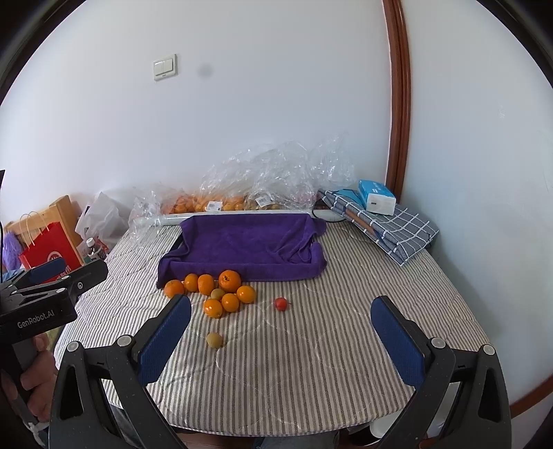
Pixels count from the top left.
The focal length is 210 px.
Could you estimate how much farther pixel [355, 161] is from the camera than pixel [291, 229] in centimetres?
16.1 cm.
Could you estimate how much farther pixel [119, 131] is from the camera than pixel [257, 391] in centimetres?
32.1 cm.
Need depth of pixel [264, 216] from the camera. I need it in centimetres.
56.5 cm.
Estimate how far from the lens pixel [244, 126] is. I need it in centimetres.
61.7 cm.
Quick one: depth of pixel [260, 64] in centimetres?
50.9 cm.
Distance of pixel [355, 161] relative to pixel [264, 216] in centimetres?
40.3 cm.
